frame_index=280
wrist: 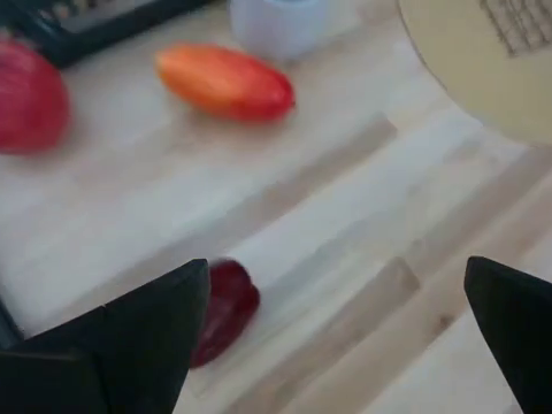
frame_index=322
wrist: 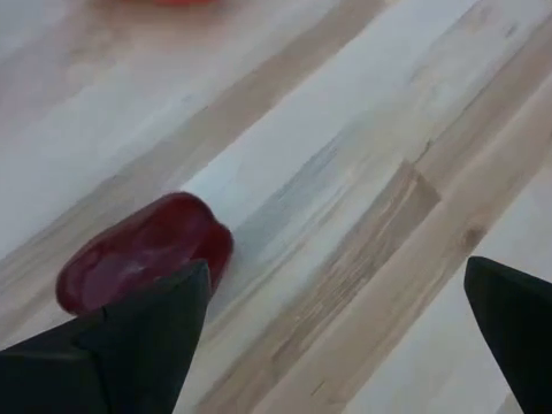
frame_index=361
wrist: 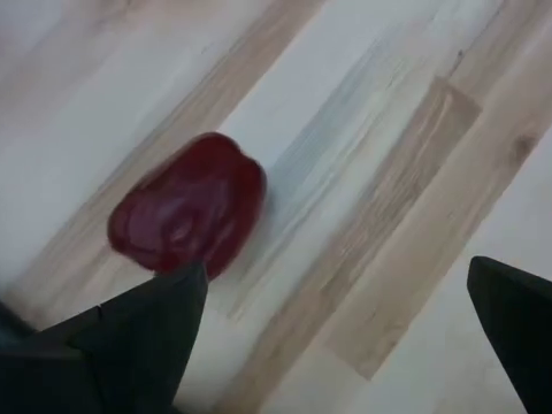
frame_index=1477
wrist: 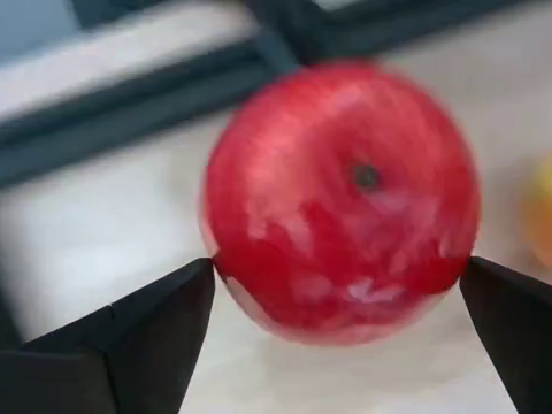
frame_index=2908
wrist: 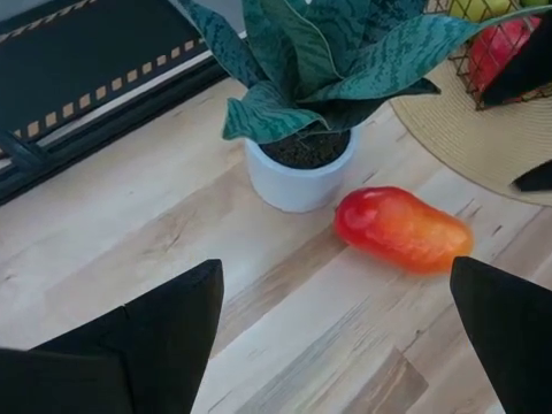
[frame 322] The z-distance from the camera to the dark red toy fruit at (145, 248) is 7.2 in.
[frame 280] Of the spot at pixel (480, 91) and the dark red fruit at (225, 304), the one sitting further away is the spot at pixel (480, 91).
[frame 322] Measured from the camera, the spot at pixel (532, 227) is 10.8 in away.
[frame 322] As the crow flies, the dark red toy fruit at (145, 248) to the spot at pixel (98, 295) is 1.1 in.
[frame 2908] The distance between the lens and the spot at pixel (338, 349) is 12.1 in.
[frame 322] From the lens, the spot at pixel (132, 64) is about 9.9 in away.
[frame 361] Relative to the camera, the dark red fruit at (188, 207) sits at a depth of 7.3 in.
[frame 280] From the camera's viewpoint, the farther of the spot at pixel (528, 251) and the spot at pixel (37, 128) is the spot at pixel (528, 251).
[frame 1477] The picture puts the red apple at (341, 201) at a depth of 3.4 in.
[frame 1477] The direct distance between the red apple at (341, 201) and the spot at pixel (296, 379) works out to 4.0 in.
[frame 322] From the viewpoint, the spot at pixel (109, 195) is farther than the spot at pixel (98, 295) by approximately 2.5 in.
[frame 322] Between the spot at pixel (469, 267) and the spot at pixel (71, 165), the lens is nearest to the spot at pixel (469, 267).
